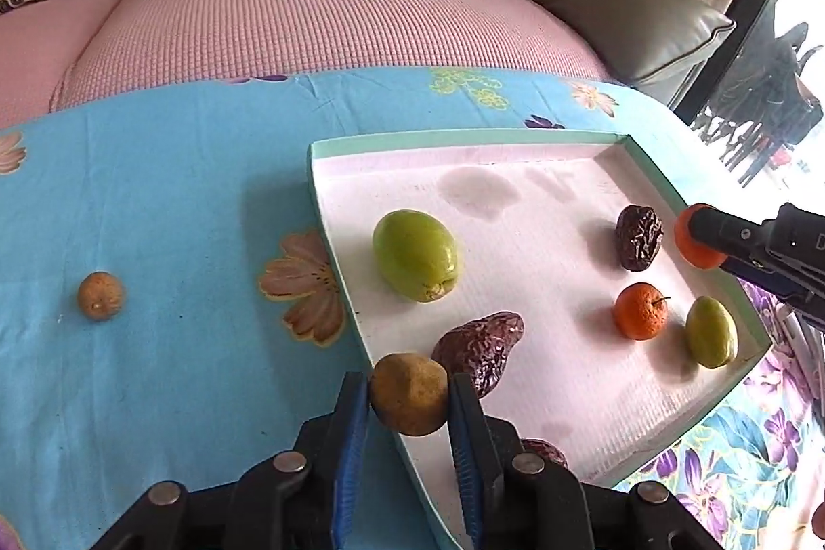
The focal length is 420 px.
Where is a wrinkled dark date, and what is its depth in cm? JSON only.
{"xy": [484, 350], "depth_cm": 17.5}
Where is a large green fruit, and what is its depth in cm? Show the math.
Position in the image: (414, 255)
Edge pixels: (415, 210), (415, 301)
Apparent span = 301 - 210 = 91 px
Actual span ≈ 4.5 cm
Distance = focal length × actual span / apparent span = 420 × 4.5 / 91 = 20.8 cm
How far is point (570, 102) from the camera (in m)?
0.394
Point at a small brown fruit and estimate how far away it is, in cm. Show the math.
Position in the image: (410, 394)
Edge pixels: (409, 353), (409, 436)
Apparent span = 436 - 353 = 83 px
Actual span ≈ 2.4 cm
Distance = focal length × actual span / apparent span = 420 × 2.4 / 83 = 12.1 cm
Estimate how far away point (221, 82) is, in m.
0.298
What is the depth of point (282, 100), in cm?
29.3
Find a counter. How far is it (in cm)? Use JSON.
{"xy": [125, 408], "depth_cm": 15.4}
